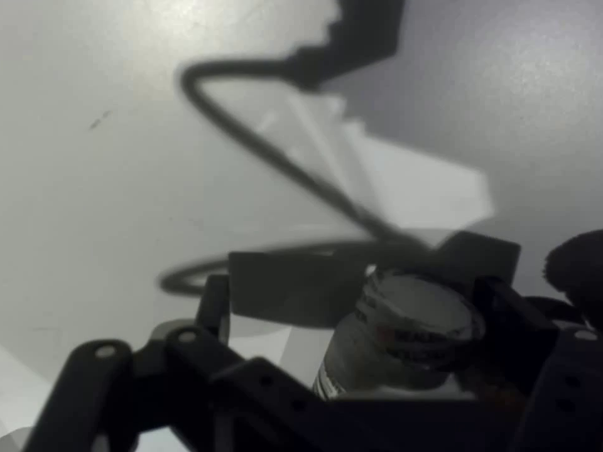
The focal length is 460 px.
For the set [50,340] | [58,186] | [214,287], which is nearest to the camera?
[214,287]

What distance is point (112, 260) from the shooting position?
7.02 inches

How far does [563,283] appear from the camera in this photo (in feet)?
0.573

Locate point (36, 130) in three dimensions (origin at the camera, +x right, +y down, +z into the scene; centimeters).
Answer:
(-9.6, -3.5, 16.0)

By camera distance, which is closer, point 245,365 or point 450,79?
point 245,365

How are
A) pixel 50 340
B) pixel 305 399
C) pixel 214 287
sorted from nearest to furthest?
pixel 305 399
pixel 214 287
pixel 50 340

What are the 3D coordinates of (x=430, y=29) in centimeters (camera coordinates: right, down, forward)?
(3.9, -6.0, 14.4)

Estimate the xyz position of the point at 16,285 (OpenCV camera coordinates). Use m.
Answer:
(-0.120, 0.025, 0.184)

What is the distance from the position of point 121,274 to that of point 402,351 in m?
0.111

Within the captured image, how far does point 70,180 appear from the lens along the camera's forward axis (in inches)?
6.55

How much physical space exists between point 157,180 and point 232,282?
0.049m

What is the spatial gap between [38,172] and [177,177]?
54 millimetres

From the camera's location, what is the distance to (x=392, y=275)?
168 millimetres

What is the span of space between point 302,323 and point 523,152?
0.100 metres

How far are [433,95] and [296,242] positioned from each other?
0.068 m

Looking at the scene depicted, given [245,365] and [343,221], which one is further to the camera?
[343,221]

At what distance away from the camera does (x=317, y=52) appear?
5.79 inches

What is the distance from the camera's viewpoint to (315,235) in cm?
17.1

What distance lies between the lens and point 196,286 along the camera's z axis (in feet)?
0.595

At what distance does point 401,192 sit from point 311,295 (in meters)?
0.053

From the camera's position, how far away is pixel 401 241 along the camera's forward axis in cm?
17.1

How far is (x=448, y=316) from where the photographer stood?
0.503 ft

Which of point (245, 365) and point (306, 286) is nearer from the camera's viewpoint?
point (245, 365)
